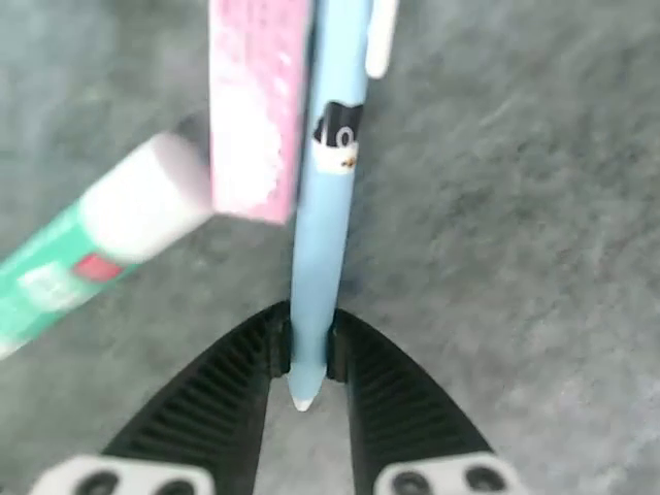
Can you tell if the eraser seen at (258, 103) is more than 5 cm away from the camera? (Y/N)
Y
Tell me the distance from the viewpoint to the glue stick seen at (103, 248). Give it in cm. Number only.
9.9
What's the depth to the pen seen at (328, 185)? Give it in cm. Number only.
9.0
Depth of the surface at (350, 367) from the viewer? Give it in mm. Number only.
107
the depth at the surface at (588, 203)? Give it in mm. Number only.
104
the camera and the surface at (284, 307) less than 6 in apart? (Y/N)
Y
